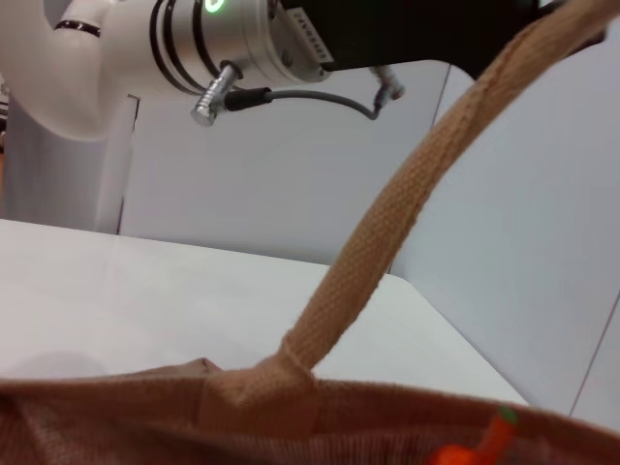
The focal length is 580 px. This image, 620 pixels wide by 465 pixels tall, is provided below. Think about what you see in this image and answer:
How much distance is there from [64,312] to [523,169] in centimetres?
49.5

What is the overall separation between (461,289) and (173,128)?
449mm

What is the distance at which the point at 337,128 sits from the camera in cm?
88.6

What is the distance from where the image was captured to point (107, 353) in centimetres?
50.8

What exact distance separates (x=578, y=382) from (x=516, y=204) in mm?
205

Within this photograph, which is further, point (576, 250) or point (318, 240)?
point (318, 240)

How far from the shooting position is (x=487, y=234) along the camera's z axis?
691mm

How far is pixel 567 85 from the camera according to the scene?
59.7 centimetres

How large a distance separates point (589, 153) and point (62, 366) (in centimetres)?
50.1

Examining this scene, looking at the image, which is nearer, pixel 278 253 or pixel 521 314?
pixel 521 314

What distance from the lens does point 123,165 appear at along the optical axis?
2.716ft

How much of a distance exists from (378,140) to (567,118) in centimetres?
34.9

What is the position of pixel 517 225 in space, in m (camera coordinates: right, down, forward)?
(0.218, -0.009, 0.639)

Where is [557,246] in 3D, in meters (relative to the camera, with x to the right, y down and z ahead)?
(0.234, 0.012, 0.575)

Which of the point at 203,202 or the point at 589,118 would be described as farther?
the point at 203,202

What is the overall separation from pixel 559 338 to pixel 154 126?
581 millimetres

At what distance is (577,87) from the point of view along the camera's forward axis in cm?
58.2

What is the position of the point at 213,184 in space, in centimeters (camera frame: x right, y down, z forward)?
(-15.1, -7.2, 86.0)

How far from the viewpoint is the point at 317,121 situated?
0.875 metres

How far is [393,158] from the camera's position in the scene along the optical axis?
0.918 m

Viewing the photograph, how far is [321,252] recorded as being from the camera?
94.4 cm
